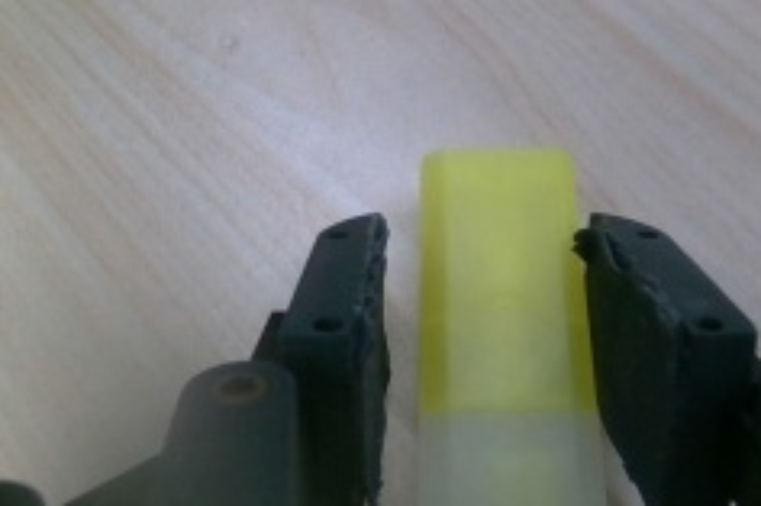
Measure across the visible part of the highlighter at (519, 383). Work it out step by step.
True size ~ 2.1 cm
Edges: (420, 383), (591, 383)
Apparent size = 591 - 420 = 171 px
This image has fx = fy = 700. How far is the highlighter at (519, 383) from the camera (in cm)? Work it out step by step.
Distance from the camera = focal length * true size / apparent size = 700 * 2.1 / 171 = 8.6 cm
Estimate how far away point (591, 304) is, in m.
0.09
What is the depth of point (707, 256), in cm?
11.8
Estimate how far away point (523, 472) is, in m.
0.08
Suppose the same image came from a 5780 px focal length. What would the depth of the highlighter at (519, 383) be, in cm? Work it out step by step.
Distance from the camera = focal length * true size / apparent size = 5780 * 2.1 / 171 = 71.0 cm
